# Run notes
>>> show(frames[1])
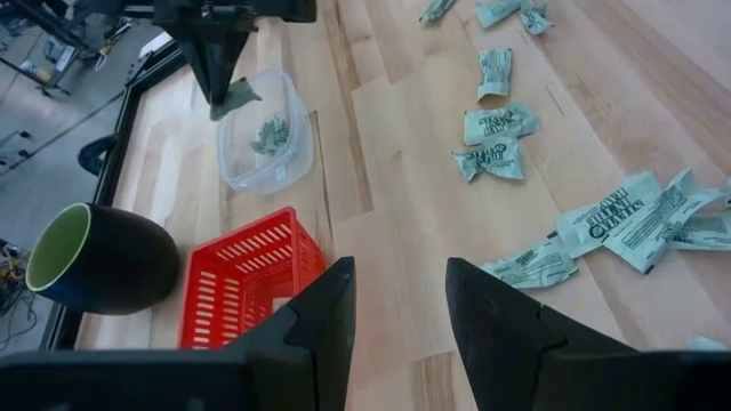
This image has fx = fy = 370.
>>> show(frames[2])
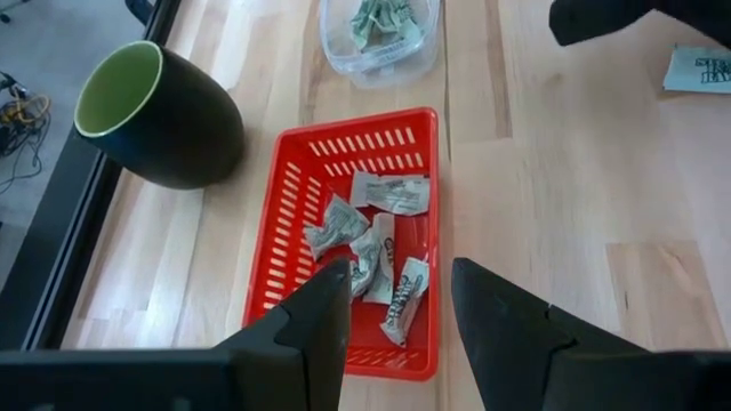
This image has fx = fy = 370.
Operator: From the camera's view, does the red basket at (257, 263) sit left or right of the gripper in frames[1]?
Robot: left
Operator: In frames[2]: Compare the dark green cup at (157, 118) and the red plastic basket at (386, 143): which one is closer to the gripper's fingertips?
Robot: the red plastic basket
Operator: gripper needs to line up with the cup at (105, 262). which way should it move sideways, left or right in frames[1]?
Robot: left
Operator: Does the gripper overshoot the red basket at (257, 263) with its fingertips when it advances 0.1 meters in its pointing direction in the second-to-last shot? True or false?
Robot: false
